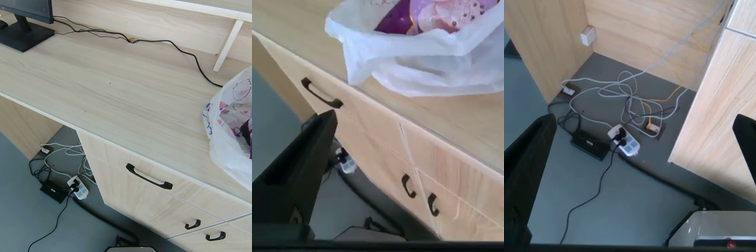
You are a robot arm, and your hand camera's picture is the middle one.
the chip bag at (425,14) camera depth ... 20.9cm
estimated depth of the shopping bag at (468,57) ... 21.1cm
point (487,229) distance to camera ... 35.9cm
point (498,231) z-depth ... 32.5cm
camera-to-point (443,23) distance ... 20.2cm
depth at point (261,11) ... 58.7cm
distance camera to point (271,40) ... 48.5cm
